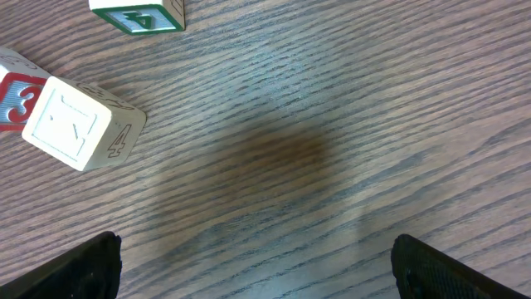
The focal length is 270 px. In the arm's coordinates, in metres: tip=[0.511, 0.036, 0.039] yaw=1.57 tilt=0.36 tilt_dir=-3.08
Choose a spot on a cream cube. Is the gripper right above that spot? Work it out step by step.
Cream cube: at (141, 17)
Where the gripper would land: (265, 210)
Offset right in the image ~ -0.055 m
Offset up in the image ~ 0.090 m
Image right, in the arm's axes = (cos(yaw), sin(yaw)) = (cos(1.57), sin(1.57)) = (0.001, 1.000)
Image up, in the arm's axes = (-sin(yaw), cos(yaw)) = (-1.000, 0.001)
Move = offset right * image right + offset up * image up = -0.055 * (0.001, 1.000) + 0.090 * (-1.000, 0.001) = (-0.090, -0.055) m
Target = tip + move = (0.511, 0.036) + (-0.090, -0.055) = (0.421, -0.019) m
Length of the move = sqrt((-0.090)**2 + (-0.055)**2) = 0.105 m
Lined up (within 0.02 m)? 0.105 >= 0.02, so no
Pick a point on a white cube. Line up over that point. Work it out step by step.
White cube: at (85, 124)
Where the gripper would land: (265, 210)
Offset right in the image ~ -0.074 m
Offset up in the image ~ 0.043 m
Image right, in the arm's axes = (cos(yaw), sin(yaw)) = (cos(1.57), sin(1.57)) = (0.001, 1.000)
Image up, in the arm's axes = (-sin(yaw), cos(yaw)) = (-1.000, 0.001)
Move = offset right * image right + offset up * image up = -0.074 * (0.001, 1.000) + 0.043 * (-1.000, 0.001) = (-0.043, -0.074) m
Target = tip + move = (0.511, 0.036) + (-0.043, -0.074) = (0.468, -0.038) m
Length of the move = sqrt((-0.043)**2 + (-0.074)**2) = 0.086 m
Lined up already (within 0.02 m)? 0.086 >= 0.02, so no
